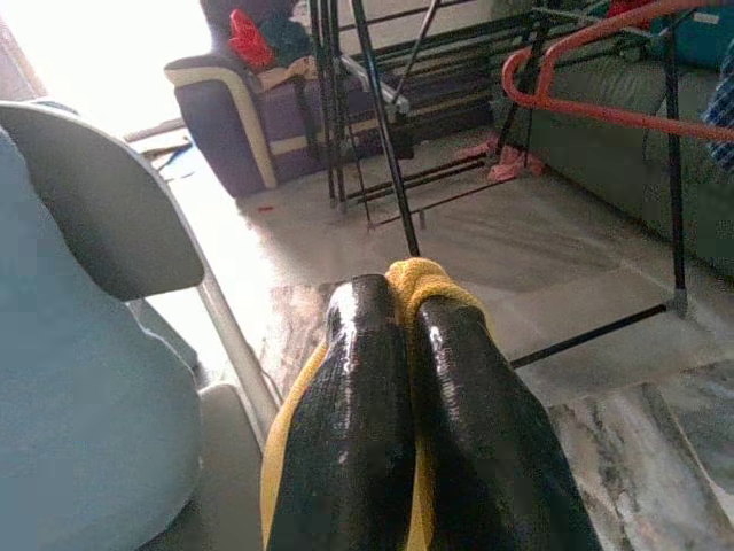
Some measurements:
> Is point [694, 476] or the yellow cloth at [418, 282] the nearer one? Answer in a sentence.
The nearer to the camera, of point [694, 476] and the yellow cloth at [418, 282], is the yellow cloth at [418, 282].
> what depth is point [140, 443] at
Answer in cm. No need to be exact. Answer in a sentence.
Relative to the camera, point [140, 443] sits at a depth of 37 centimetres.
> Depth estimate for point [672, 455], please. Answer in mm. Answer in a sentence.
Point [672, 455] appears at a camera distance of 798 millimetres.
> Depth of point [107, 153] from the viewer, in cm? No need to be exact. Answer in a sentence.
Looking through the camera, point [107, 153] is about 38 centimetres away.
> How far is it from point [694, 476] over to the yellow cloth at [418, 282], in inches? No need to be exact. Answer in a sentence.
The direct distance between point [694, 476] and the yellow cloth at [418, 282] works out to 36 inches.
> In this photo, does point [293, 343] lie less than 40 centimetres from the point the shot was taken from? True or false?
false
